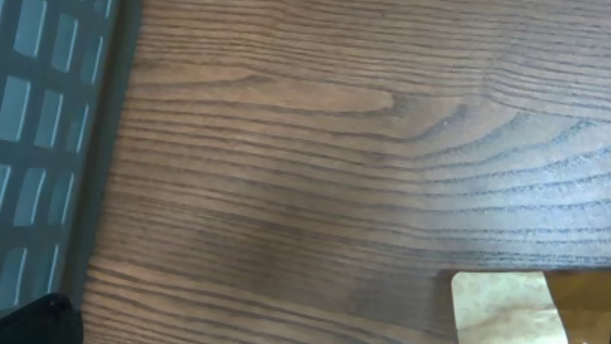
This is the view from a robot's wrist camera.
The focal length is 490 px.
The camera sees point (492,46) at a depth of 0.26 m.
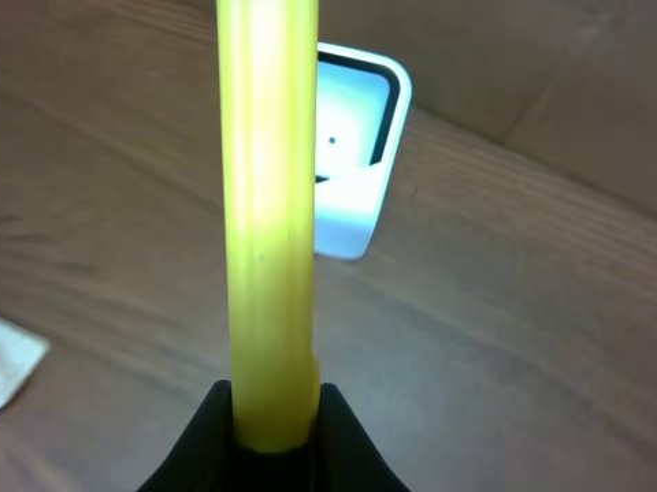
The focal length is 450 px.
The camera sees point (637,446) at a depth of 0.30 m.
